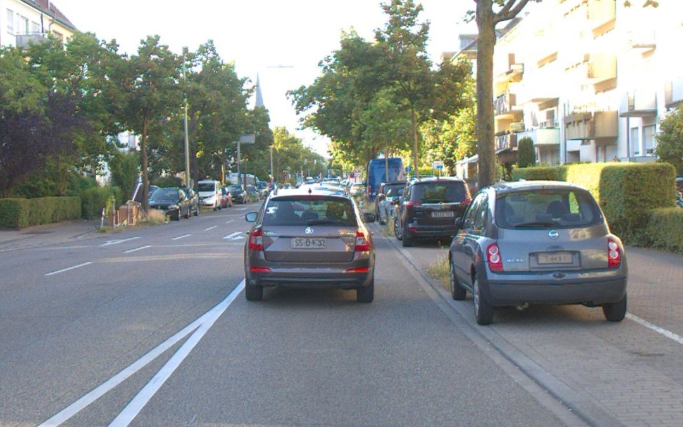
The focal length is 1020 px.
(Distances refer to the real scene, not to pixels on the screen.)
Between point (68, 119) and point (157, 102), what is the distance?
5.72 meters

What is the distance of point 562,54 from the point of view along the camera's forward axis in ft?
205

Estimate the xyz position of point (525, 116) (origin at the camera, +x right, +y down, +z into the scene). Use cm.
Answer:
(1291, -649, 7276)

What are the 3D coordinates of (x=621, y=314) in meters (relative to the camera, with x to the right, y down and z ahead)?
(3.06, 1.06, 11.46)

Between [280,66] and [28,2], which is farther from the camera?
[28,2]

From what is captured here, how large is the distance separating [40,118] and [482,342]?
2890 cm

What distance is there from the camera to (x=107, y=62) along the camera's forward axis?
43.8 meters

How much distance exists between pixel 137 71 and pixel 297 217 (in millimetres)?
35155

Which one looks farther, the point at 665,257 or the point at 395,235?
the point at 395,235

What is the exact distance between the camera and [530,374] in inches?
341

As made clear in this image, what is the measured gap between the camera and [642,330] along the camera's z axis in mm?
10754

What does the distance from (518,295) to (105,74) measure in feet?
122

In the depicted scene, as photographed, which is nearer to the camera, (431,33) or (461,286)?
(461,286)

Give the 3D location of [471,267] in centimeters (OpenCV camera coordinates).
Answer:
(150, 59, 1203)

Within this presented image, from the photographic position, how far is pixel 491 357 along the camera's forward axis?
9501 millimetres

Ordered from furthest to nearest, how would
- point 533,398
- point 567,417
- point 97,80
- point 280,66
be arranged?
point 280,66, point 97,80, point 533,398, point 567,417

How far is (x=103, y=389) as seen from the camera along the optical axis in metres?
7.62

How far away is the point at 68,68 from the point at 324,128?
81.7ft

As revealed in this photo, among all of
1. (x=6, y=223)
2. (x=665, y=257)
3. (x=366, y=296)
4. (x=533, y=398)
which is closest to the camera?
(x=533, y=398)

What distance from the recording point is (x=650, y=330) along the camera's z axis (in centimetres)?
1073

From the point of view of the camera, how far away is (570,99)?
2407 inches

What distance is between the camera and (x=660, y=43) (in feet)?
146

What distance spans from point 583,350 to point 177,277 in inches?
338
